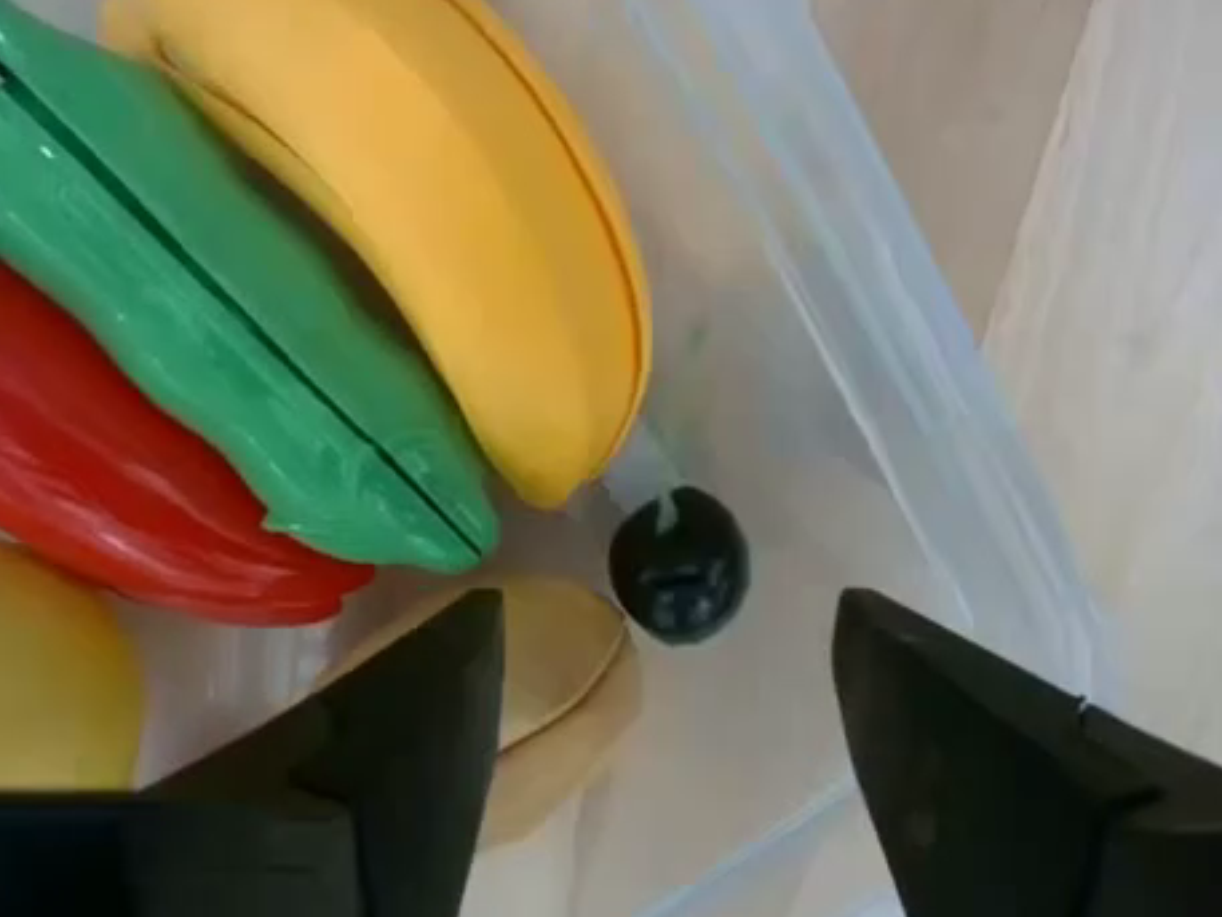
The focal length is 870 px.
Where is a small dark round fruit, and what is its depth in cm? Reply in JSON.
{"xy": [680, 565], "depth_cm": 13.3}
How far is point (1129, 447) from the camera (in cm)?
16.7
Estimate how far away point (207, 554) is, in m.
0.12
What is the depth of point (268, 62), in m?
0.10
